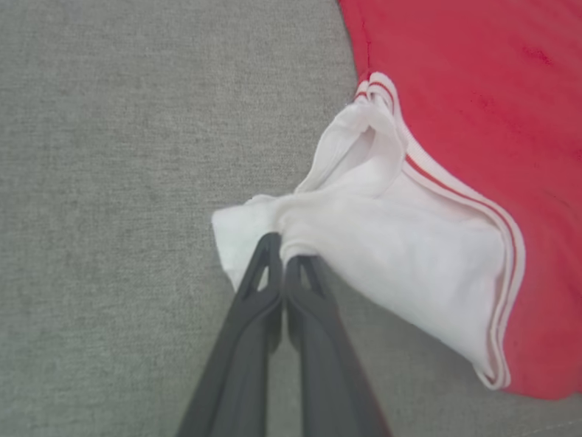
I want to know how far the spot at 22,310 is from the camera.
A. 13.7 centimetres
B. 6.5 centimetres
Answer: A.
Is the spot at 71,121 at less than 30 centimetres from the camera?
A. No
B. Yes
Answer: B.
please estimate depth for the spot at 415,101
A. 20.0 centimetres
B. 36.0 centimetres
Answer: A.
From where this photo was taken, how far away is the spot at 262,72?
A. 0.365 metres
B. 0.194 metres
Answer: B.
